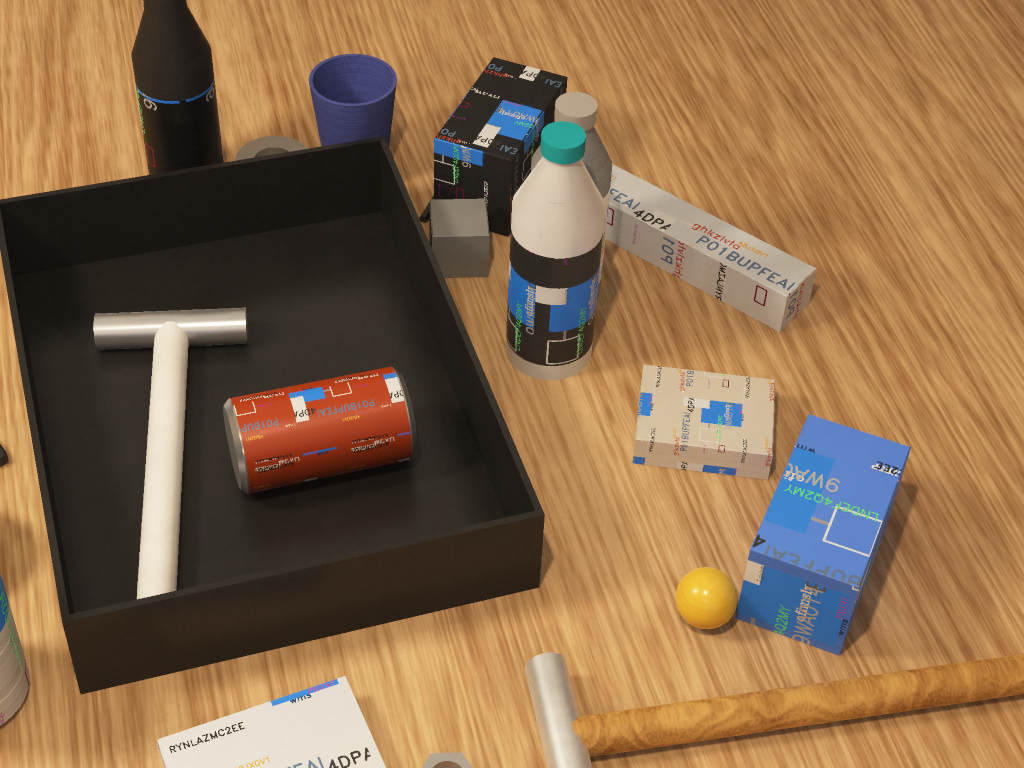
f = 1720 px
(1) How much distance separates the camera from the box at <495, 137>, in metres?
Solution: 1.34 m or so.
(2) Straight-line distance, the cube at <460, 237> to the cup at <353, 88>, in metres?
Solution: roughly 0.18 m
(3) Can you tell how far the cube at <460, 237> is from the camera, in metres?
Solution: The cube at <460, 237> sits about 1.31 m away.
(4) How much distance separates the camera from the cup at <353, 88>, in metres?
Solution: 1.40 m.
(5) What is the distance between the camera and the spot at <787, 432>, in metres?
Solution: Maybe 1.24 m.
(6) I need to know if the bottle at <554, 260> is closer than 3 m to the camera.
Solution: yes
